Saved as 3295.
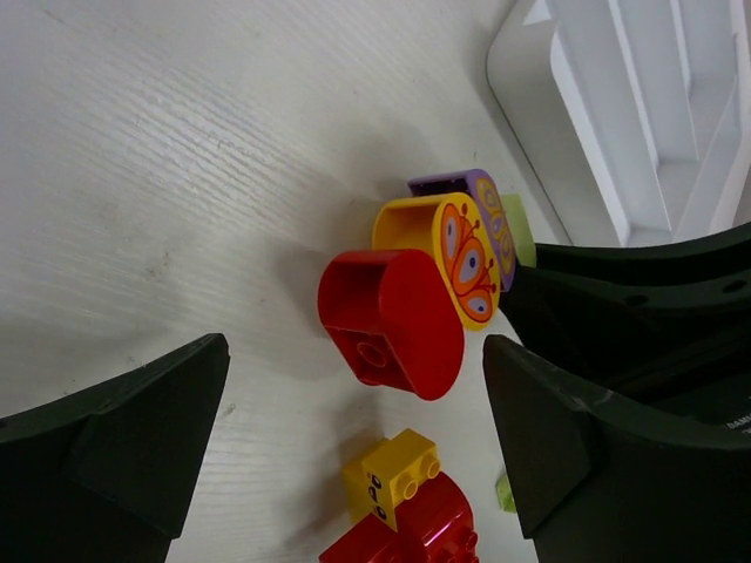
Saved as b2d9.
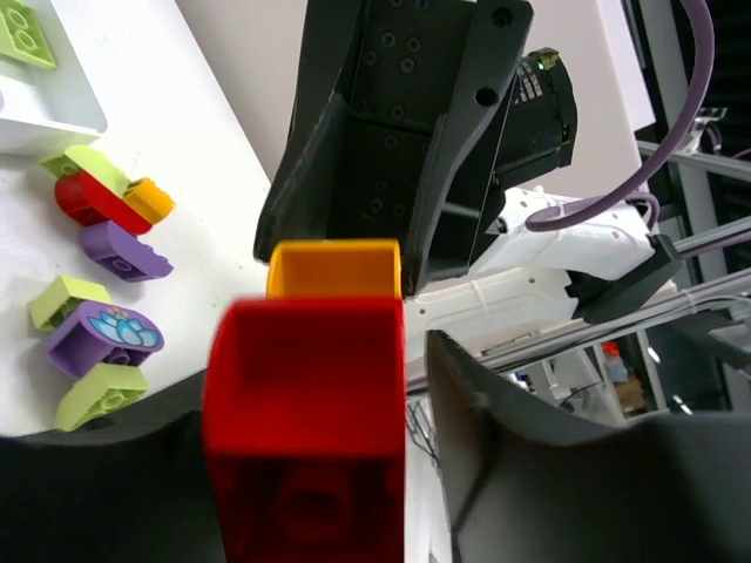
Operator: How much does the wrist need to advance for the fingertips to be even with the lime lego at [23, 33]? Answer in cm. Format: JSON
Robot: {"estimate_cm": 27.4}
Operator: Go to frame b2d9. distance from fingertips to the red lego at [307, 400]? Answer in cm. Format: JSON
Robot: {"estimate_cm": 6.8}
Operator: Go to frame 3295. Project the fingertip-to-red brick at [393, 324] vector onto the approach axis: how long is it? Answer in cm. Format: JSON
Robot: {"estimate_cm": 0.9}
